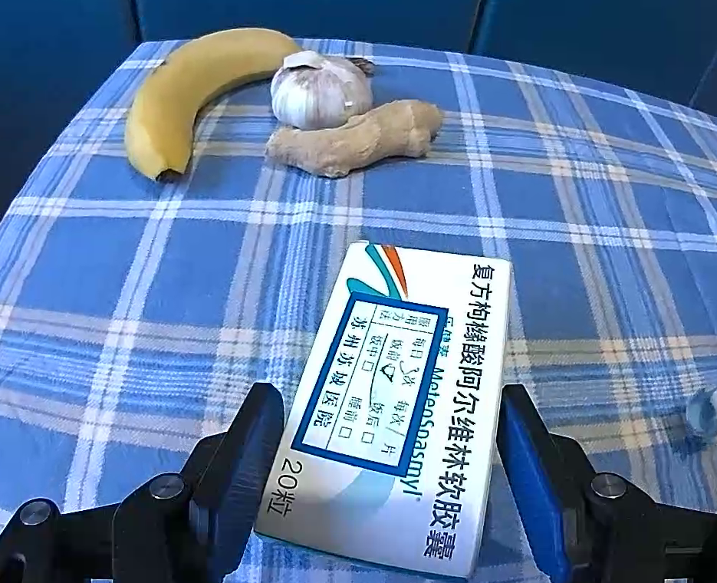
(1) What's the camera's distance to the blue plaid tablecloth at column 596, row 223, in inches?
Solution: 8.7 inches
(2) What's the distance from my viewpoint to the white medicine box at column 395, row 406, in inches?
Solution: 4.3 inches
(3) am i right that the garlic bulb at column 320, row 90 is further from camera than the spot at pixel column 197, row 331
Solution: yes
